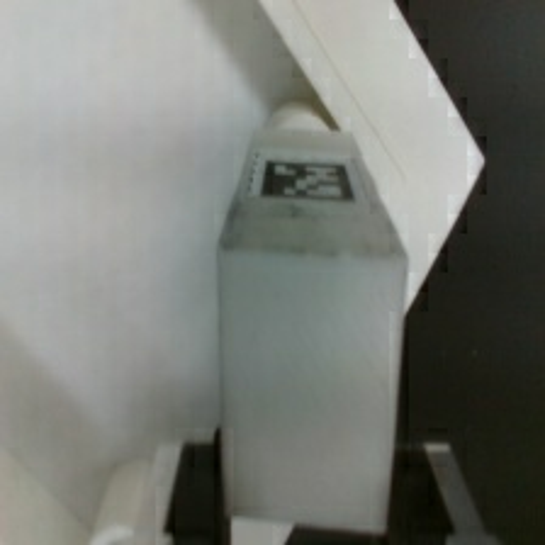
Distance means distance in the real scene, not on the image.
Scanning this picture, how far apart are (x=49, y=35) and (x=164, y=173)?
0.164ft

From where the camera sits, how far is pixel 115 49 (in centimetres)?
14.8

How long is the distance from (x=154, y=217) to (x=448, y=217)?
11.4 cm

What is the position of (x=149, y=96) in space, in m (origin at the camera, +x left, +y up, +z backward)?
(0.050, 0.038, -0.151)

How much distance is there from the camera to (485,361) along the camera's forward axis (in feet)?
0.58

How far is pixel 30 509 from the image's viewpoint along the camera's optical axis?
0.566 feet

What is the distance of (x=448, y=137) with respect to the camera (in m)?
0.13

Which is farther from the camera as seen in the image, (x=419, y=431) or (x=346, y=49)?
(x=419, y=431)

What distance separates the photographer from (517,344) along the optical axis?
0.581 feet

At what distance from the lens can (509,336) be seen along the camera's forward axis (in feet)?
0.58

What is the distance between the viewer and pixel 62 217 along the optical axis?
0.16 m

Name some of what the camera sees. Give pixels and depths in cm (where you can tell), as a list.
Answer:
- leg (312, 329)
- panel (110, 244): 16.1 cm

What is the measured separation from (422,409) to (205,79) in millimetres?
128

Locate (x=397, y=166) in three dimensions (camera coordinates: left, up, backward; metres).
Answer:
(-0.042, 0.020, -0.132)

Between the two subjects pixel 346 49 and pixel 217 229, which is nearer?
pixel 346 49

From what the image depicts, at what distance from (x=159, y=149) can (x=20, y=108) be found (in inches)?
2.11

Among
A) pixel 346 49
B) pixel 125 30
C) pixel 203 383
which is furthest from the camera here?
pixel 203 383

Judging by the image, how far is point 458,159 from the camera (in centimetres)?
13.3
